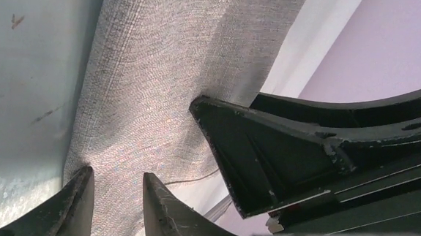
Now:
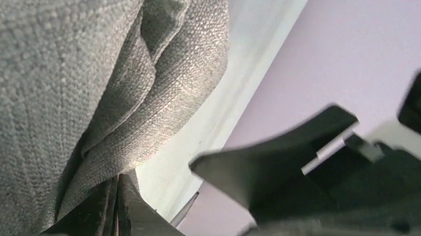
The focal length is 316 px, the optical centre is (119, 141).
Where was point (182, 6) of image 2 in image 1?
out of view
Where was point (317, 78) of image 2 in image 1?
[380, 71]
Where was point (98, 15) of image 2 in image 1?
out of view
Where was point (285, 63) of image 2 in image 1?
[343, 56]
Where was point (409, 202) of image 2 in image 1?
out of view
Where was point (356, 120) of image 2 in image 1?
out of view
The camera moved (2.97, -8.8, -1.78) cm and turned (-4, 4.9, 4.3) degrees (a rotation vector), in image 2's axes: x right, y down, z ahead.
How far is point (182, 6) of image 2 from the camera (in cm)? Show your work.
Match in image 1: out of view, so can't triangulate
Depth by eye ~ 8.1 cm
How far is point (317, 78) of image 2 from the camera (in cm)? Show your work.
Match in image 1: (380, 71)
Lens distortion: small
Corrected for the turn = (380, 71) rotated by (4, -4.9, -4.3) degrees = (336, 35)
Shift in y = 35 - 78 = -43 px
Pixels from centre = 35 - 141 = -106 px
Depth = (focal length * move down - pixels from centre * move ahead) / shift = (316 * (-8.8) - (-106) * (-1.78)) / (-43) = (-2780.8 - 188.68) / (-43) = -2969.48 / (-43) = 69.1 cm
